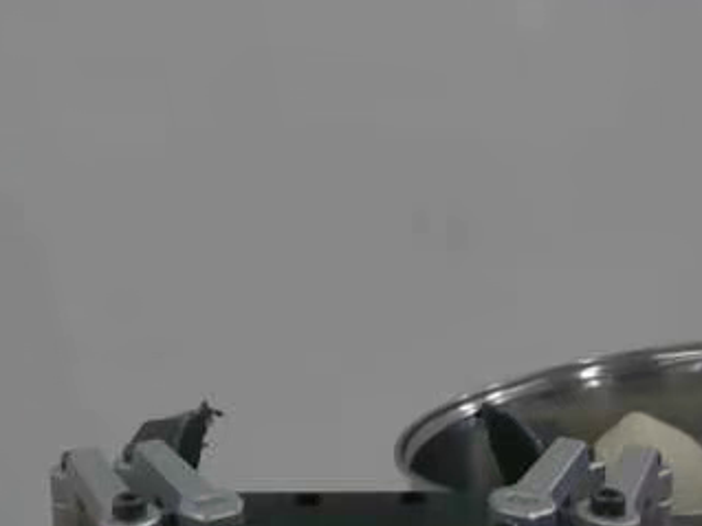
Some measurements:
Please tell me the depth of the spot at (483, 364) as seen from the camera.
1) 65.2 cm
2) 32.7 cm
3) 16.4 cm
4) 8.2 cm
1
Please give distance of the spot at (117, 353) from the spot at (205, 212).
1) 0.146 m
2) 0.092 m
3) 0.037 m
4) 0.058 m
1
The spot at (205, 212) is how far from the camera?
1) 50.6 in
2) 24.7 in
2
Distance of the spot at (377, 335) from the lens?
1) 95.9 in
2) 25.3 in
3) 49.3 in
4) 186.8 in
2
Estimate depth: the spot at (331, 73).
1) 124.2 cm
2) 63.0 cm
2
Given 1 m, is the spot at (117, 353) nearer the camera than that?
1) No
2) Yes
2
